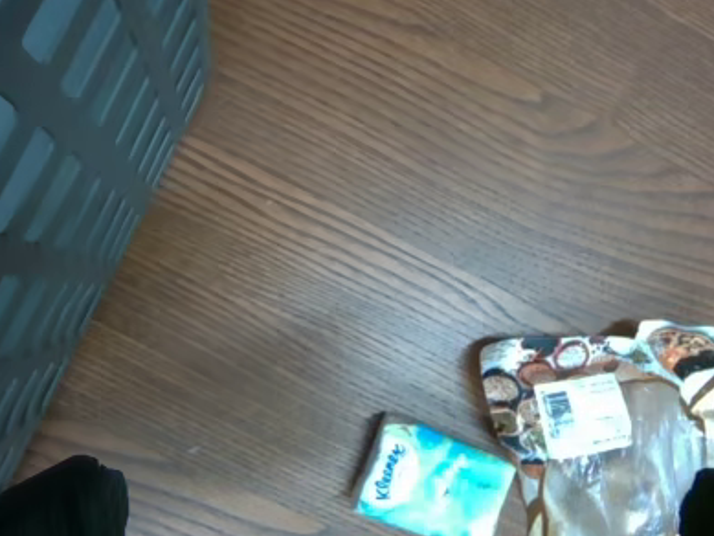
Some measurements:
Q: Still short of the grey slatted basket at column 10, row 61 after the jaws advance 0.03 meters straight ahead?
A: Yep
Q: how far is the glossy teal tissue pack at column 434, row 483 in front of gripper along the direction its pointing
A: Around 161 millimeters forward.
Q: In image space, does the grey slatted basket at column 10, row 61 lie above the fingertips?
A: Yep.
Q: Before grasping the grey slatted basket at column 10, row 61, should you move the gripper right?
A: Nope
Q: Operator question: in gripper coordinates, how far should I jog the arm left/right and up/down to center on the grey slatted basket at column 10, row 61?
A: The gripper should go 77 millimeters left and 60 millimeters up.
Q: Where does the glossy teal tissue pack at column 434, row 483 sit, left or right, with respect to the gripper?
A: That's right.
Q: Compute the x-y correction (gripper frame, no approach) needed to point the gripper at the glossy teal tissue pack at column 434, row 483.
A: Go 20 millimeters right and 158 millimeters down.
